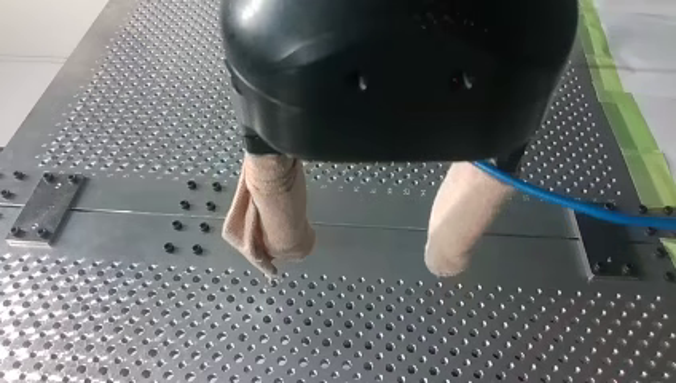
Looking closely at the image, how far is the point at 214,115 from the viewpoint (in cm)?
63.9

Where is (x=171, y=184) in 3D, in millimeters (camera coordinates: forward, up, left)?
(562, 26, 199)

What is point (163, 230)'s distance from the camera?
0.52 m

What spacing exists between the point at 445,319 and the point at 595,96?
406mm

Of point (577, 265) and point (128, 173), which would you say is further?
point (128, 173)

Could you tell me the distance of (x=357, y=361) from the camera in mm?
440

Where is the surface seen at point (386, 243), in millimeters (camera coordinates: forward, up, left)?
(509, -39, -45)

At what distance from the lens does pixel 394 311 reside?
46.3 centimetres

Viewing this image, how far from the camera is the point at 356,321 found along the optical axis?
45.9cm

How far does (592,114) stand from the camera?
63.7cm

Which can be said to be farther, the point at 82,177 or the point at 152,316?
the point at 82,177

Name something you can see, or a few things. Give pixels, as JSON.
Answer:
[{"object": "cable", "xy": [558, 200]}]

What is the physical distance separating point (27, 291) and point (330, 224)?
315 millimetres

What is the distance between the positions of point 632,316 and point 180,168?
50.5 centimetres

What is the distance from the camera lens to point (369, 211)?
0.54 meters

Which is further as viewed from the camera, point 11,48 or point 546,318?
point 11,48

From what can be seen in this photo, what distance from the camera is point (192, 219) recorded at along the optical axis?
0.53 meters

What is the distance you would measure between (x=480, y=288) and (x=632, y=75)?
436mm
